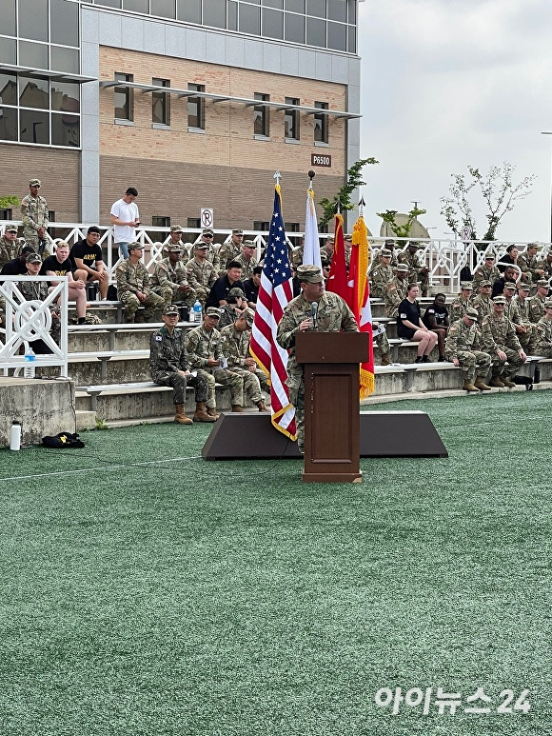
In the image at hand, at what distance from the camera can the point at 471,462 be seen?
1196cm

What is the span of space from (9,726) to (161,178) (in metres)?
36.9

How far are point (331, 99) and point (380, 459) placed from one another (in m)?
35.8

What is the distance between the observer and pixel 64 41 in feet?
121

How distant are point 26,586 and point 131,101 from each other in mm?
34342

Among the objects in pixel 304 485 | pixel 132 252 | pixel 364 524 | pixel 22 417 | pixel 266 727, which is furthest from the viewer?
pixel 132 252

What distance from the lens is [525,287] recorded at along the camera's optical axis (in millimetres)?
23859

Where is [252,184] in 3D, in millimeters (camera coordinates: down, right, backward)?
(-6836, -868, -43750)

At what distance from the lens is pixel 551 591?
6699 mm

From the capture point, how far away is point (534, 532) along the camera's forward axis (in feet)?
27.4

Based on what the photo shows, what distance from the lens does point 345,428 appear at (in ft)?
35.0

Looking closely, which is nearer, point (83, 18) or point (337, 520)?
point (337, 520)

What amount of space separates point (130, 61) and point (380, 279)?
1802 cm

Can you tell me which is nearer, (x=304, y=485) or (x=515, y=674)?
(x=515, y=674)

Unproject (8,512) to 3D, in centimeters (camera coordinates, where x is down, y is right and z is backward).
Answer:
(113, -209, -917)

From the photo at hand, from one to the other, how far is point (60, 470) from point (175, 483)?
1.37 m

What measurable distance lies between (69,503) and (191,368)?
701 cm

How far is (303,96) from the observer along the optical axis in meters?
45.1

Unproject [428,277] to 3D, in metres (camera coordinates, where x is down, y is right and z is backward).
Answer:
(-2.23, 3.77, -28.98)

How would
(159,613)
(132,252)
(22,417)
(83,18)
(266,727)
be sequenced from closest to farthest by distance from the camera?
(266,727), (159,613), (22,417), (132,252), (83,18)

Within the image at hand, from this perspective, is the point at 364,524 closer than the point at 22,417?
Yes

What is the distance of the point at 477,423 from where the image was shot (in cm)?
1570

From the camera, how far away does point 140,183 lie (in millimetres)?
39875
